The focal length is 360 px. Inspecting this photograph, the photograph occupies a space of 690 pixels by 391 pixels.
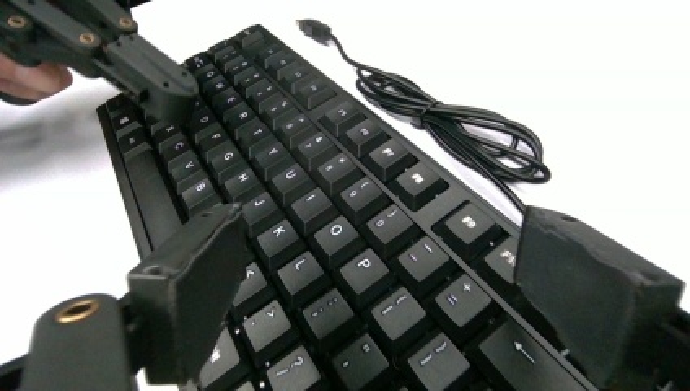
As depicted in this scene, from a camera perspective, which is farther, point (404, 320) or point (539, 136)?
point (539, 136)

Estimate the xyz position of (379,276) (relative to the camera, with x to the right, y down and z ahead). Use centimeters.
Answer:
(1.2, 2.8, 12.4)

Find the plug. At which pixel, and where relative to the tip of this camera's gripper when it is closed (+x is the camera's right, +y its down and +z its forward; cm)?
(313, 26), offset (-3.2, -13.3, 15.1)

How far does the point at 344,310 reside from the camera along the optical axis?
4.70 inches

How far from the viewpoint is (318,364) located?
0.114 m

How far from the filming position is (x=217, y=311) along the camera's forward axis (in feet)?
0.227

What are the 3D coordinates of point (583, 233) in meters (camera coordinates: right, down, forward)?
(0.050, 0.008, 0.074)

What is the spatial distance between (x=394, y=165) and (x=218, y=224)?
0.312 feet

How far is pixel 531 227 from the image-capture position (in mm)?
84

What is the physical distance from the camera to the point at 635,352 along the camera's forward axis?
6.2cm

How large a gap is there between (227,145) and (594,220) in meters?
0.172

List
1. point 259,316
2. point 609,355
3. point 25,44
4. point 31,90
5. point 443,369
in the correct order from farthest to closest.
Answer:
point 31,90, point 25,44, point 259,316, point 443,369, point 609,355

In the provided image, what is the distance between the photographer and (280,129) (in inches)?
7.15

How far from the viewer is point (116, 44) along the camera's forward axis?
15.9cm

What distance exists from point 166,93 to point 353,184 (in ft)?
0.313

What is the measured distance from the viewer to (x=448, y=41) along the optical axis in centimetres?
24.2

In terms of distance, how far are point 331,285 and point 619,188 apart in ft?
0.430

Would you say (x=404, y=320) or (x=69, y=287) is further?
(x=69, y=287)
